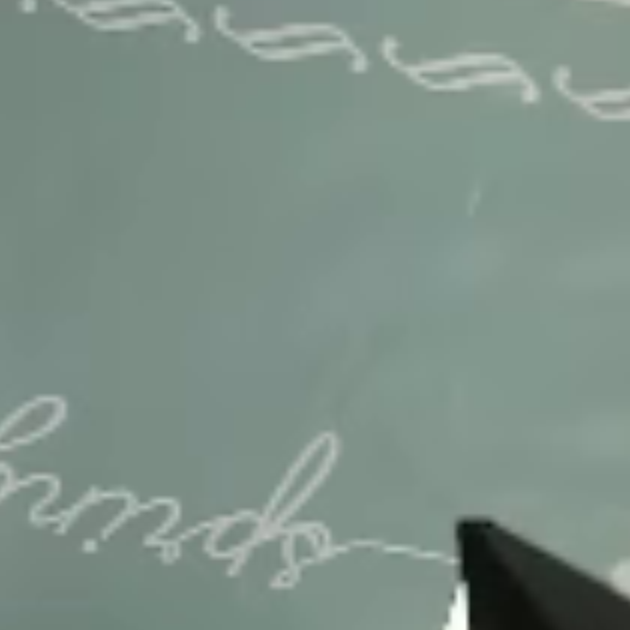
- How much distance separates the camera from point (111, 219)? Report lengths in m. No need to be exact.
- 0.31 meters
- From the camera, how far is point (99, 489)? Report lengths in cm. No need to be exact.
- 34 centimeters
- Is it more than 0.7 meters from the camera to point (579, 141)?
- no
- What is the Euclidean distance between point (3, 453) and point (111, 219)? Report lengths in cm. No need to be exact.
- 7 centimeters
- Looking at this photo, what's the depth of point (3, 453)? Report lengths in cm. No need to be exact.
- 34 centimeters
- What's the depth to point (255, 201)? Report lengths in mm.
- 312 millimeters
